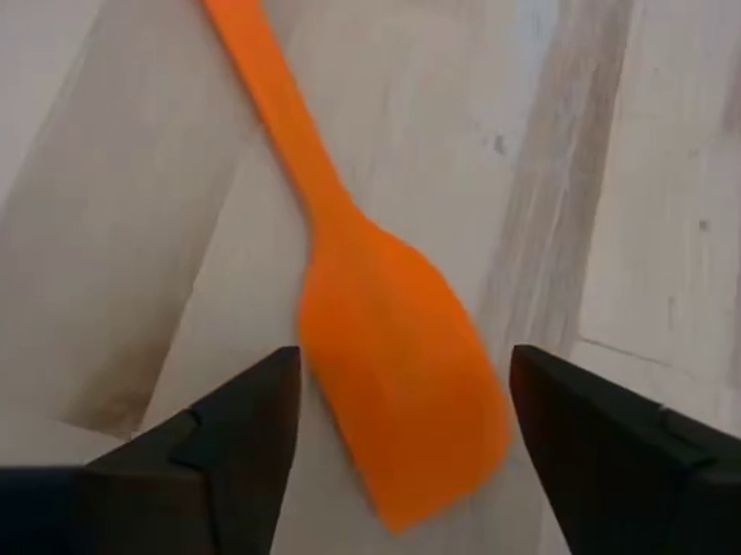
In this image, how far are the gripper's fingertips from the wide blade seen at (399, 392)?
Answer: 12 millimetres
